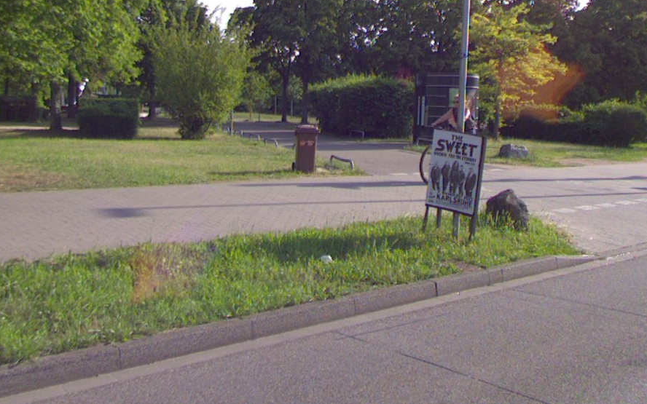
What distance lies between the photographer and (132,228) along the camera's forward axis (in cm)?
767

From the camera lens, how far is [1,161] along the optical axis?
562 inches

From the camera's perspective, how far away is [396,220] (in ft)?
28.8

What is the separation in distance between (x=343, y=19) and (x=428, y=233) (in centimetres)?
4151

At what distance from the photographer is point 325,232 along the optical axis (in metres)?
7.77

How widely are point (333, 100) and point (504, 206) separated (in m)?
25.7

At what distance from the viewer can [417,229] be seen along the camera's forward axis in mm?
8347

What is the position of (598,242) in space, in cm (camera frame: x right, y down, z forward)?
(337, 46, 911)

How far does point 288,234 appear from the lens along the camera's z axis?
7.59m

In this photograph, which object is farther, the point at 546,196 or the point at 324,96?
the point at 324,96

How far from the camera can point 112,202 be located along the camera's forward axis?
9.23 meters

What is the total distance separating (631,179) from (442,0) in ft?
109

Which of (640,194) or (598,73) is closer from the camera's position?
(640,194)

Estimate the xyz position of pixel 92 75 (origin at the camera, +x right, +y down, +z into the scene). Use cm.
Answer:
(-1012, -532, 3096)

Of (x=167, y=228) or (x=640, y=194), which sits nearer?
(x=167, y=228)

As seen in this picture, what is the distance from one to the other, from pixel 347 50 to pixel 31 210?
134 feet

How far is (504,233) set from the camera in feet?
28.8

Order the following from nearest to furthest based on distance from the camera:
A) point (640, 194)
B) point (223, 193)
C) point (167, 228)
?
point (167, 228) < point (223, 193) < point (640, 194)

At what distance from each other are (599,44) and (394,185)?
145 feet

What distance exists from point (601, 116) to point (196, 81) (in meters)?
21.0

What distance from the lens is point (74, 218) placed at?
26.2ft

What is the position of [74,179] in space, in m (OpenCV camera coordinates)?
(-3.92, -0.34, 11.30)

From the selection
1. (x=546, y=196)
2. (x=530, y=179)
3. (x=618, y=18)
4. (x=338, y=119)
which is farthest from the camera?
(x=618, y=18)
